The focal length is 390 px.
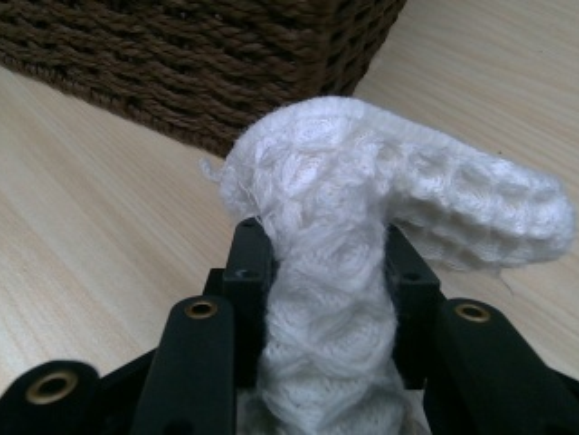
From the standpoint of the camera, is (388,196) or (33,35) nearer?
(388,196)

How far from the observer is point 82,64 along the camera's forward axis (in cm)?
17.7

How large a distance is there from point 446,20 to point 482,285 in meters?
0.192

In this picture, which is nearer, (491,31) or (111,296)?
(111,296)

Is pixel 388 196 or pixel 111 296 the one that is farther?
pixel 111 296

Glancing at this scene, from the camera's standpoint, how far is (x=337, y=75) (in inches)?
6.57

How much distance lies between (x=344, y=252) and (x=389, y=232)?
22mm

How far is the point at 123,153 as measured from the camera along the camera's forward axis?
0.586 feet

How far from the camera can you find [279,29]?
130 millimetres

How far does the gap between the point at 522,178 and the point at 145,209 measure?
5.31 inches

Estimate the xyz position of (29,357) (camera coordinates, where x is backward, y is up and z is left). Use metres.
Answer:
(-0.129, -0.048, 0.088)

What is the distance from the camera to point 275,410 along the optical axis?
69 millimetres

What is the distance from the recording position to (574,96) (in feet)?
0.767

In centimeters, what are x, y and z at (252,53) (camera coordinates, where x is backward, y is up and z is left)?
(-14.0, 5.9, 1.3)

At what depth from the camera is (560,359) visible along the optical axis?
147mm

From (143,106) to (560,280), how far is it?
7.71 inches

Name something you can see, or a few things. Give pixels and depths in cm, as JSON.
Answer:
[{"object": "white cloth", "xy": [344, 236], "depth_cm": 7.7}]

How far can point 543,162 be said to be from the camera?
202mm
